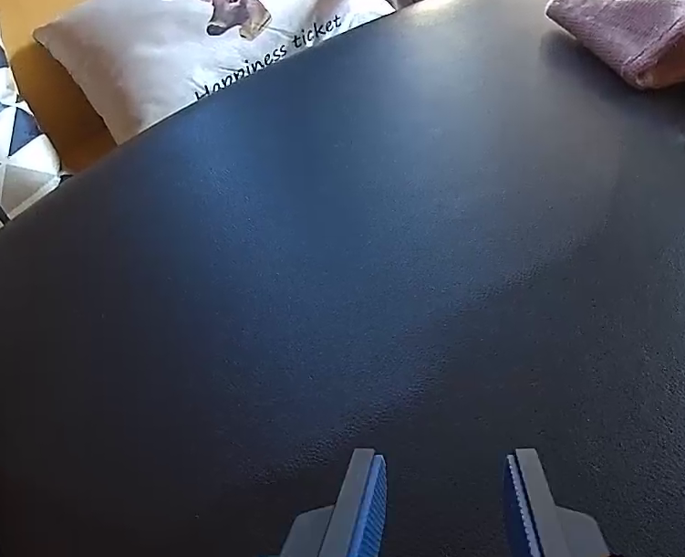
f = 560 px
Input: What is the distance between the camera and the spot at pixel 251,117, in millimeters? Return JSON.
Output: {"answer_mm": 416}
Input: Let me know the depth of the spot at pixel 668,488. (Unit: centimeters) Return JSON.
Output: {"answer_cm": 18.0}
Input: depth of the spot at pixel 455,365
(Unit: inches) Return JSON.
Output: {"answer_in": 9.4}
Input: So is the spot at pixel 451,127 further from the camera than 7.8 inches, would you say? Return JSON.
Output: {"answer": true}
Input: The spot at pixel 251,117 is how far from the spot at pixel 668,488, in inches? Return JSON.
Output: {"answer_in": 14.6}
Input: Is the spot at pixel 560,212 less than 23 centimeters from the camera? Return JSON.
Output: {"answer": false}
